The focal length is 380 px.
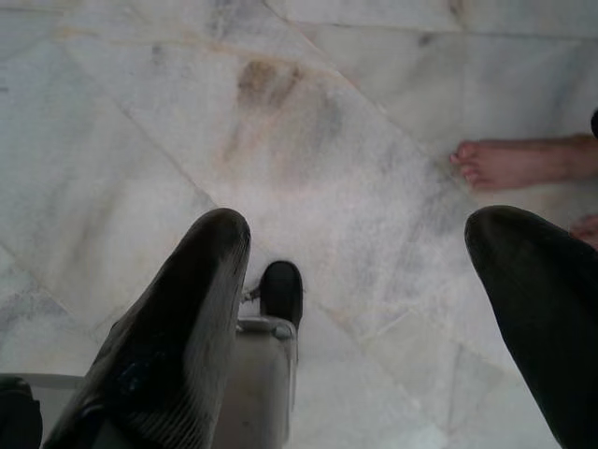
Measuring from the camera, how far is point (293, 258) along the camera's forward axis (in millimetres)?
653

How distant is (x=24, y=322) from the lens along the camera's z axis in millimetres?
660

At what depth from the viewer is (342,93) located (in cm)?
67.0

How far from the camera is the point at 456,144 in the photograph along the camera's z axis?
66.3 centimetres

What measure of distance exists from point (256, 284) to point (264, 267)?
0.111ft

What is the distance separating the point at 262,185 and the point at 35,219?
40.8 centimetres

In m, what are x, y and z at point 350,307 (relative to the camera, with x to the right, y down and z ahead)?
(0.086, 0.149, 0.647)

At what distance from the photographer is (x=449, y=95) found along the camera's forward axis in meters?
0.67

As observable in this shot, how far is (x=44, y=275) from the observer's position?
2.177 ft

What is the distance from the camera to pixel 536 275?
0.240ft

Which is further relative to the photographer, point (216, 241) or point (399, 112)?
point (399, 112)

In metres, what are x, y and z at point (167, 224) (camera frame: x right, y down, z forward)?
(-0.233, 0.009, 0.663)

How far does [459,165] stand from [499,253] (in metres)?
0.60

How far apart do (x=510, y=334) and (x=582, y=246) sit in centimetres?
2.5

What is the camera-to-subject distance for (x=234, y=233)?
0.293ft

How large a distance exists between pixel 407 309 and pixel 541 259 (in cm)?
60.7

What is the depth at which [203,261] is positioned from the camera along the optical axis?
7.3 centimetres

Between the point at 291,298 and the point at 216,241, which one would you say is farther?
the point at 291,298

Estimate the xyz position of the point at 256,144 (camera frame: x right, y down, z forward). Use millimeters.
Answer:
(-77, -132, 667)

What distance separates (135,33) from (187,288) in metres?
0.77

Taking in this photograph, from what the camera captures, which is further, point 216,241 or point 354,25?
point 354,25
